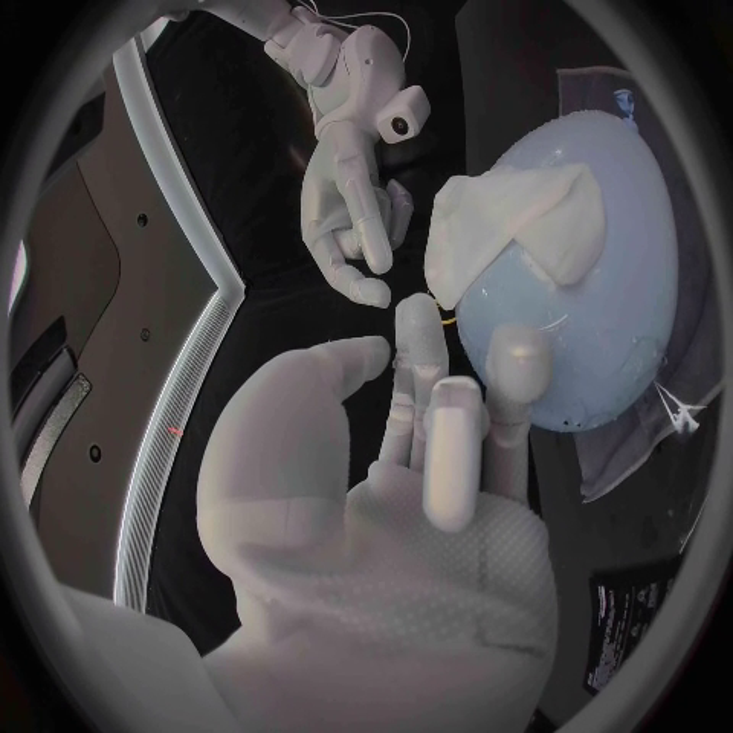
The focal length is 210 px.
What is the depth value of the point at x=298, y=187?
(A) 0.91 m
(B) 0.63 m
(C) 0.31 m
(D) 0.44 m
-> (A)
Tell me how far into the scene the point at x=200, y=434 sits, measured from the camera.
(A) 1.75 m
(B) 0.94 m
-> (B)
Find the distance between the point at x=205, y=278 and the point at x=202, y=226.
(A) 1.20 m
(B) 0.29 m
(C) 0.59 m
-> (B)
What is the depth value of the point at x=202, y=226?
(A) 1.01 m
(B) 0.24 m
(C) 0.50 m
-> (A)
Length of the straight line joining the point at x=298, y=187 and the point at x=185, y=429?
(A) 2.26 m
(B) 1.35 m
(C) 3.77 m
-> (B)
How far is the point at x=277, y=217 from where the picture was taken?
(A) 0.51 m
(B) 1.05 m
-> (B)
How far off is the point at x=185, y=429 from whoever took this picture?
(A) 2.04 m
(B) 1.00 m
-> (B)
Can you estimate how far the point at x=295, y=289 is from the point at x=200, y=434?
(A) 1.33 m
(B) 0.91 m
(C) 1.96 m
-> (B)
